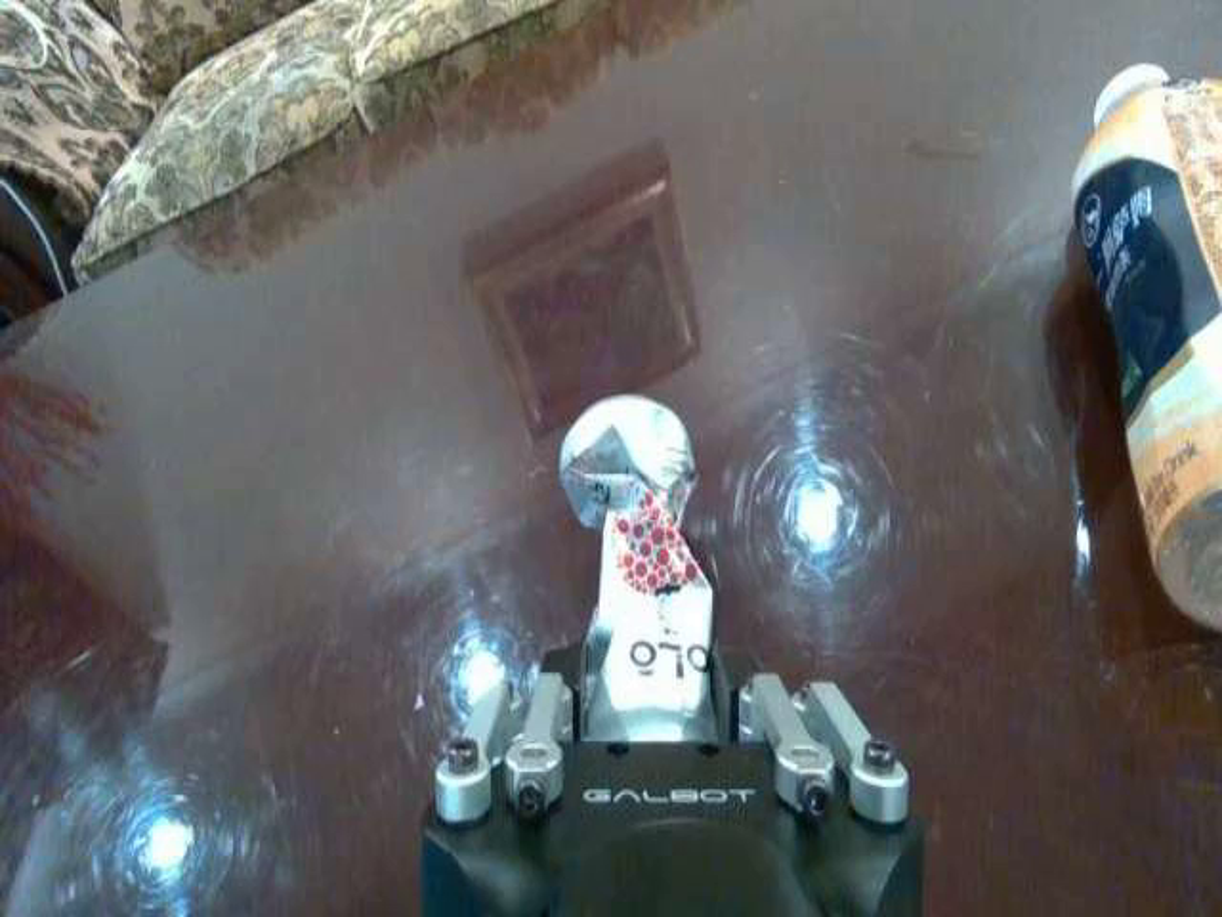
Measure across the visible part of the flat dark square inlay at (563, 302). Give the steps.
Physical span ≈ 13.8 cm
Endpoints: (492, 332), (684, 252)
Span in the image = √((684 - 492)² + (332 - 252)²) = 208 px
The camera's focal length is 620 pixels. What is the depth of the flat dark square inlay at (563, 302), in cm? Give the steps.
Depth = focal length × physical span / span in the image = 620 × 13.8 / 208 = 41.1 cm
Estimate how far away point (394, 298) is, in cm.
49.0
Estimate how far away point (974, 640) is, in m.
0.240
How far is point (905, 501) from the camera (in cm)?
27.7
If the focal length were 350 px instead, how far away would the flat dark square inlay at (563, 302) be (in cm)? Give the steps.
Depth = focal length × physical span / span in the image = 350 × 13.8 / 208 = 23.2 cm
